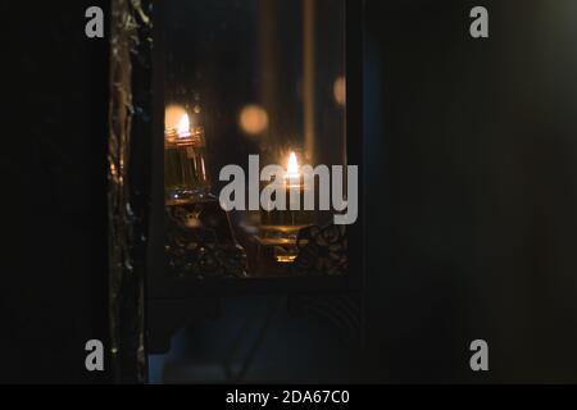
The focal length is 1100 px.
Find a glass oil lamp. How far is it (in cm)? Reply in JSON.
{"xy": [285, 218], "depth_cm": 74.7}
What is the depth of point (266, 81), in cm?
75.7
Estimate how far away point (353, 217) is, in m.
0.747
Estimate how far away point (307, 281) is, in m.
0.747
